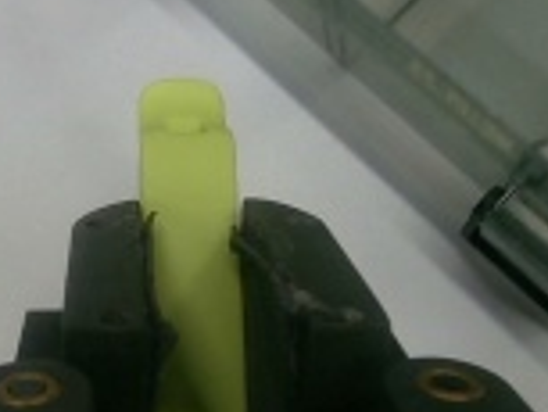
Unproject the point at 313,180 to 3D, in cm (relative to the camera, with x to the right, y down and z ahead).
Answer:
(0.8, -0.5, 18.1)

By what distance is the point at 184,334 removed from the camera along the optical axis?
0.09 m

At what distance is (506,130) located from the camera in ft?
0.44

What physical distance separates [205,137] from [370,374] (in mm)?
37

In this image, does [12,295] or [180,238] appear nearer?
[180,238]

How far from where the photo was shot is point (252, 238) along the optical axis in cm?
9.4

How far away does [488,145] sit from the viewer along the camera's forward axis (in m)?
0.14

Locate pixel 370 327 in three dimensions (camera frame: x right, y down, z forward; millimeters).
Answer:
(9, 12, 78)

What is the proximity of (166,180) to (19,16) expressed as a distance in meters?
0.13

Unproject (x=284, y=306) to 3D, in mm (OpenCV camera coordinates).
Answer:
(1, 10, 80)

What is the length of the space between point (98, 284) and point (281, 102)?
0.363 ft

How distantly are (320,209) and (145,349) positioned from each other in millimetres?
107

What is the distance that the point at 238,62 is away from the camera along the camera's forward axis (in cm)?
18.9

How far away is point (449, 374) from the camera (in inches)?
3.07

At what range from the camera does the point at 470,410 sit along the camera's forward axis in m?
0.07

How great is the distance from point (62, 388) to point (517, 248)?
10.0cm

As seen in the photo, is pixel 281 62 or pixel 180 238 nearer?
pixel 180 238

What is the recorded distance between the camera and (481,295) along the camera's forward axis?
171 mm

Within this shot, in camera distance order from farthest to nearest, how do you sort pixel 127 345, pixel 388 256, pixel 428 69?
pixel 388 256 → pixel 428 69 → pixel 127 345

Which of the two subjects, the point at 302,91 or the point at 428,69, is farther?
the point at 302,91

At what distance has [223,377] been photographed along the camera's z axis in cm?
9.2

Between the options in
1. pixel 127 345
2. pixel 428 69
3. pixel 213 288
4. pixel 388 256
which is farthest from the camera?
pixel 388 256

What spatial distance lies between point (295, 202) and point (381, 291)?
0.03m
